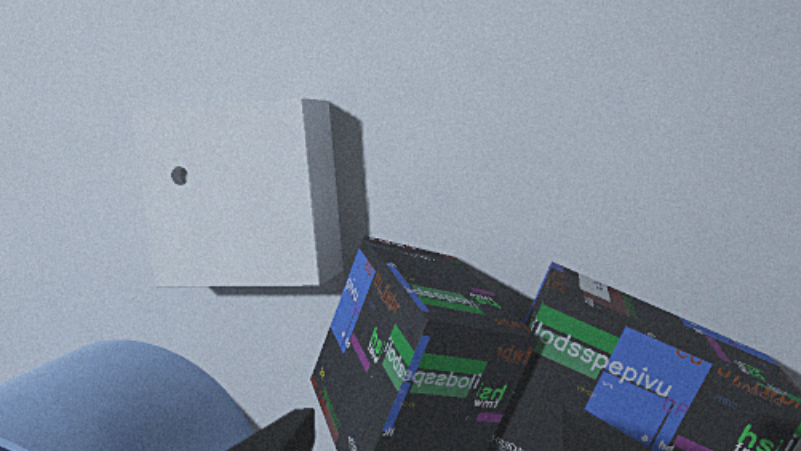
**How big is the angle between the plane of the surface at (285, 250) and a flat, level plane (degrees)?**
About 0°

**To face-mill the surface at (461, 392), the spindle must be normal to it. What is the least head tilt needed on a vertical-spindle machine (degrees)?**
About 37°

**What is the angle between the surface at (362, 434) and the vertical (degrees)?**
About 37°

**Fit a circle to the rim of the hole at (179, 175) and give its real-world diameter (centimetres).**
About 0.9 cm

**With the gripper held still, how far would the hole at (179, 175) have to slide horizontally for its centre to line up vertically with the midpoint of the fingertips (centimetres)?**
About 15.2 cm

